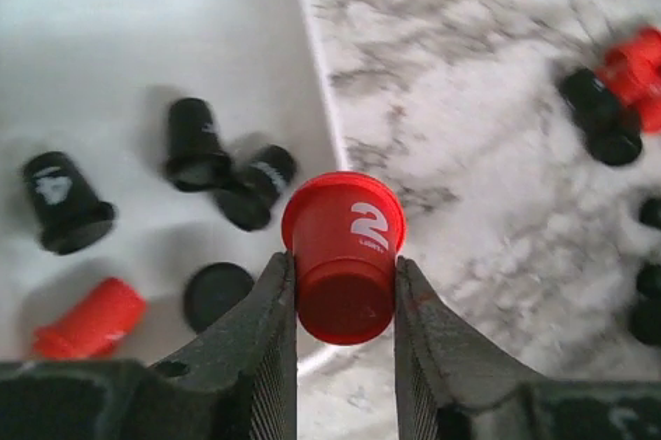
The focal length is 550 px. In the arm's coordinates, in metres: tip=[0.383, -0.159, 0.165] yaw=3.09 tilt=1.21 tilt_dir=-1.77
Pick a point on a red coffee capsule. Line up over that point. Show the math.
Red coffee capsule: pixel (345, 220)
Spot straight below the gripper: (335, 268)
Gap right in the picture ≈ -0.002 m
Gap up in the picture ≈ 0.010 m
Picture right, in the arm's axes = (cos(yaw), sin(yaw)) = (cos(3.09), sin(3.09)) = (-0.999, 0.052)
Picture up, in the arm's axes = (-sin(yaw), cos(yaw)) = (-0.052, -0.999)
Move = gap right × picture right + gap up × picture up = -0.002 × (-0.999, 0.052) + 0.010 × (-0.052, -0.999) = (0.001, -0.010) m
Goal = tip + move = (0.383, -0.159) + (0.001, -0.010) = (0.384, -0.169) m
Length of the move = √(0.001² + (-0.010)²) = 0.010 m
Already lined up (within 0.02 m)? 0.010 < 0.02, so yes
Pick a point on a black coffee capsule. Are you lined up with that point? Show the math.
Black coffee capsule: pixel (73, 217)
Spot straight below the gripper: (335, 268)
Gap right in the picture ≈ -0.080 m
Gap up in the picture ≈ 0.039 m
Picture right, in the arm's axes = (cos(yaw), sin(yaw)) = (cos(3.09), sin(3.09)) = (-0.999, 0.052)
Picture up, in the arm's axes = (-sin(yaw), cos(yaw)) = (-0.052, -0.999)
Move = gap right × picture right + gap up × picture up = -0.080 × (-0.999, 0.052) + 0.039 × (-0.052, -0.999) = (0.078, -0.043) m
Goal = tip + move = (0.383, -0.159) + (0.078, -0.043) = (0.461, -0.202) m
Length of the move = √(0.078² + (-0.043)²) = 0.089 m
Lined up (within 0.02 m)? 0.089 ≥ 0.02, so no
